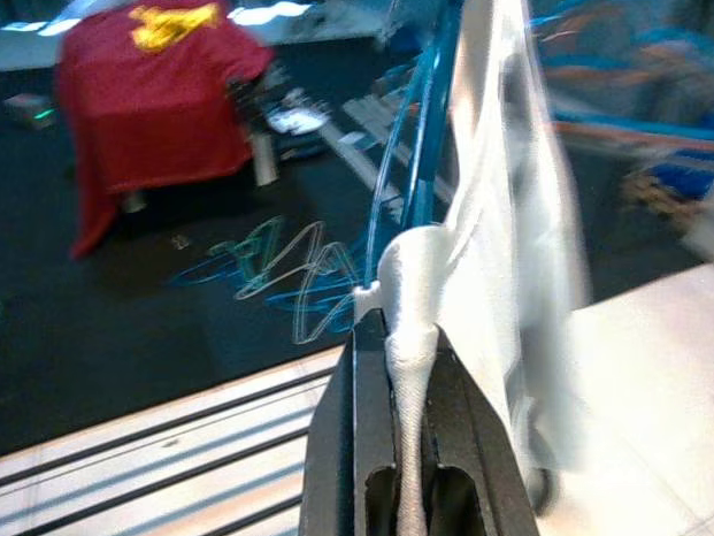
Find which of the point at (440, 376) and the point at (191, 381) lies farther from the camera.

the point at (191, 381)

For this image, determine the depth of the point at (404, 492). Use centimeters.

about 7.0 cm

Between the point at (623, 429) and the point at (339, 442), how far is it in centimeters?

about 111.5 cm

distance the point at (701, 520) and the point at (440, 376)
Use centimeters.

about 108.6 cm

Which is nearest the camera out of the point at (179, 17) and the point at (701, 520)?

the point at (701, 520)

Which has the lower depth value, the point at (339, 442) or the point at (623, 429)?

the point at (339, 442)

